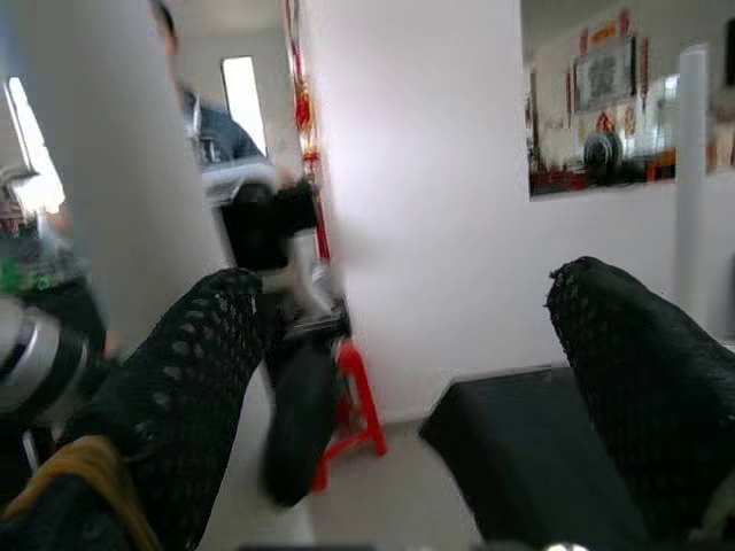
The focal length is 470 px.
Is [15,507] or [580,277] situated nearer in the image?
[15,507]

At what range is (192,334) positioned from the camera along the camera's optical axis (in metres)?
0.072

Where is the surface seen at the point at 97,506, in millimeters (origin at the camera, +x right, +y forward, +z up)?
(-36, 61, -32)

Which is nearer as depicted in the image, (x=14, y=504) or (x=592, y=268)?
(x=14, y=504)

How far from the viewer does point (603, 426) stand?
78 millimetres

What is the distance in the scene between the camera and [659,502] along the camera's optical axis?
6.5cm

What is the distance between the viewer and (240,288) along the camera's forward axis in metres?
0.089

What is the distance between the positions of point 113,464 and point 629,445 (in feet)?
0.249

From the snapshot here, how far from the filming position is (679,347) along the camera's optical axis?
0.215 ft

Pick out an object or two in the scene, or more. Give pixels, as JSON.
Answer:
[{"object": "red stool", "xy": [365, 390]}]

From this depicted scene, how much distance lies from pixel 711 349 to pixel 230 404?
75 millimetres

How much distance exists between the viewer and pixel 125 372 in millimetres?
68

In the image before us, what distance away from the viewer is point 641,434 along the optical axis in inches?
2.67

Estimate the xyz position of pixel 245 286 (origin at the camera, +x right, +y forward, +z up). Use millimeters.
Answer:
(-24, 90, -4)

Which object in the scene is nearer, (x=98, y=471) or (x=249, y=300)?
(x=98, y=471)

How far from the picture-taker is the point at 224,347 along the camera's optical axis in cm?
8.0
